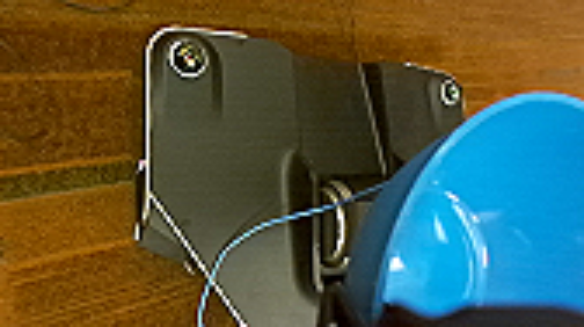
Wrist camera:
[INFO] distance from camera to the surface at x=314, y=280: 43.2 cm
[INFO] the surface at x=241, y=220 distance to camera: 43.3 cm
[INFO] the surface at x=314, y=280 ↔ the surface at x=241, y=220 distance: 12.9 cm
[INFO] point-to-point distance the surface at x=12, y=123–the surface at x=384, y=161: 65.3 cm
